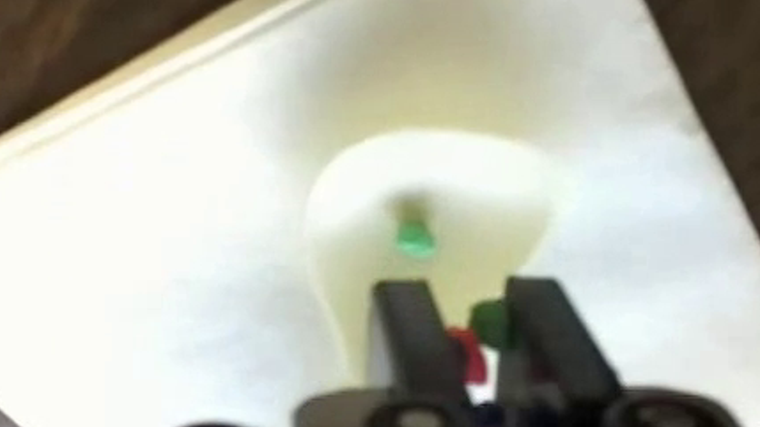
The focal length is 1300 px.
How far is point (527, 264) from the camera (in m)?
0.205
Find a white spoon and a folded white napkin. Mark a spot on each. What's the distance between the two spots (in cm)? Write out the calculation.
White spoon: pixel (440, 167), depth: about 19.3 cm
Folded white napkin: pixel (130, 295), depth: about 21.3 cm
Offset in the image plane: about 5.2 cm
Depth offset = 21.3 - 19.3 = 2.0 cm
Distance = sqrt(offset in the image plane^2 + depth offset^2) = sqrt(5.2^2 + 2.0^2) = 5.6 cm
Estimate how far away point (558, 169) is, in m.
0.195
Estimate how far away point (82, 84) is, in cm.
18.5
